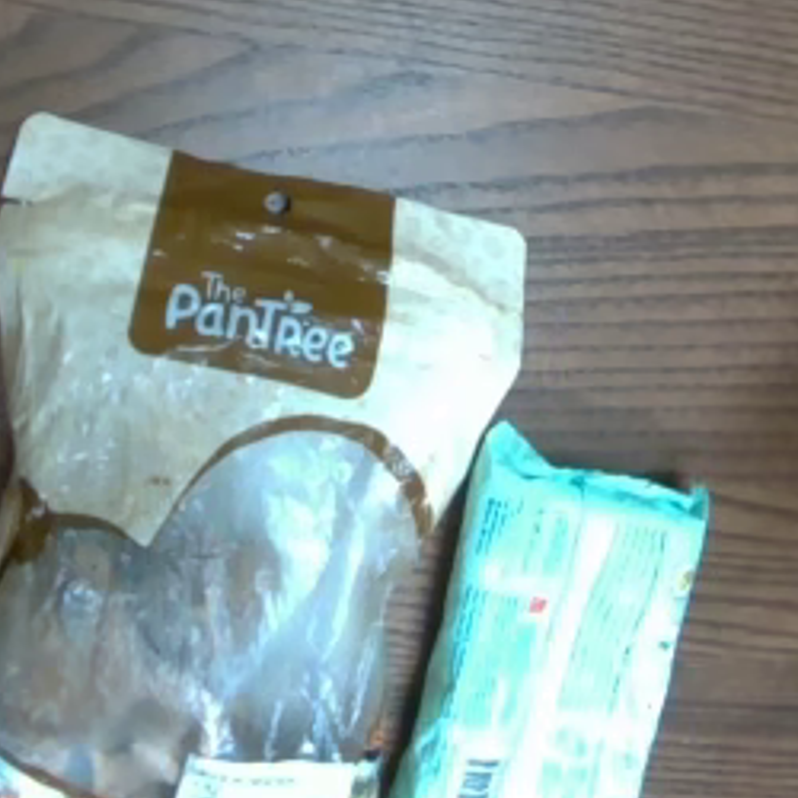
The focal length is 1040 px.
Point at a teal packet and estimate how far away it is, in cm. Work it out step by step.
Pixel: (579, 560)
Opposite edges: (445, 619), (667, 677)
Apparent size = √((667 − 445)² + (677 − 619)²) = 229 px
Physical size ≈ 7.2 cm
Distance = focal length × physical size ÷ apparent size = 1040 × 7.2 ÷ 229 = 32.7 cm
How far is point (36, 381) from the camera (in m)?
0.276
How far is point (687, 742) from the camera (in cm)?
34.1
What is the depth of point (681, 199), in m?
0.338
